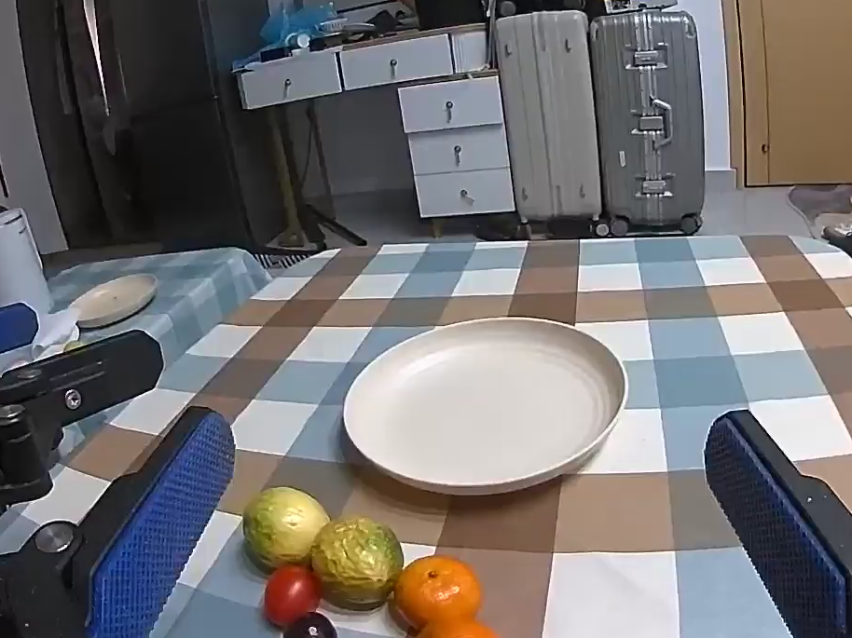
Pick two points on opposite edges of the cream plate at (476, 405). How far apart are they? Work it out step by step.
Actual size ~ 19.5 cm
Edges: (344, 406), (622, 406)
Size in the image = 622 - 344 = 278 px
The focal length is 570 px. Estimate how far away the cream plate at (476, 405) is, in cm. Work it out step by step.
Depth = focal length * actual size / size in the image = 570 * 19.5 / 278 = 40.0 cm
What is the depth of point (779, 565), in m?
0.074
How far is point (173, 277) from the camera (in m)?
1.045
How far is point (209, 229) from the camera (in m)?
2.242
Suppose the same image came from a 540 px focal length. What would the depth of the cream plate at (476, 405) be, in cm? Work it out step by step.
Depth = focal length * actual size / size in the image = 540 * 19.5 / 278 = 37.9 cm
